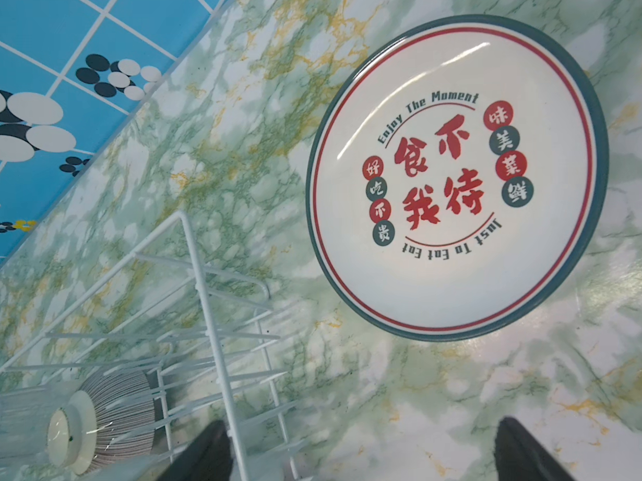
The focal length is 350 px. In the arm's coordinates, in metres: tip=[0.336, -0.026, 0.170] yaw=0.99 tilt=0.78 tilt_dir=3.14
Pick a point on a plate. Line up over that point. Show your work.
Plate: at (456, 184)
Spot straight below the gripper: (472, 353)
Offset right in the picture ≈ -0.001 m
Offset up in the picture ≈ 0.106 m
Picture right, in the arm's axes = (cos(yaw), sin(yaw)) = (cos(0.99), sin(0.99)) = (0.549, 0.836)
Picture up, in the arm's axes = (-sin(yaw), cos(yaw)) = (-0.836, 0.549)
Move = offset right × picture right + offset up × picture up = -0.001 × (0.549, 0.836) + 0.106 × (-0.836, 0.549) = (-0.089, 0.057) m
Goal = tip + move = (0.336, -0.026) + (-0.089, 0.057) = (0.247, 0.031) m
Distance to move = √((-0.089)² + 0.057²) = 0.106 m
Lined up to begin with (within 0.02 m)? 0.106 ≥ 0.02, so no
